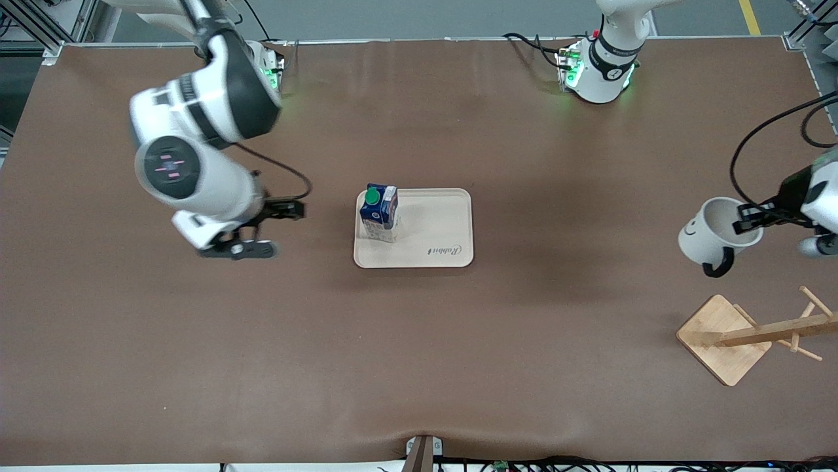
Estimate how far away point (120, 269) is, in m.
1.116
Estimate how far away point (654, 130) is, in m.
1.230
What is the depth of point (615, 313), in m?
1.049
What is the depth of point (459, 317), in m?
1.054
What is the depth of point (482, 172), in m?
1.193
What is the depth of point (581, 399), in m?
0.984
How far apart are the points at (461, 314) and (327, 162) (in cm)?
56.6
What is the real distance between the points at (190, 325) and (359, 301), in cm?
41.9
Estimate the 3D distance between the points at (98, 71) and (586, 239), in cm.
153.8
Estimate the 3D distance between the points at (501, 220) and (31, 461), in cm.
122.9
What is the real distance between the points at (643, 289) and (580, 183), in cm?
31.5
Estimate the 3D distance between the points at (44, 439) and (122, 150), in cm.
75.8
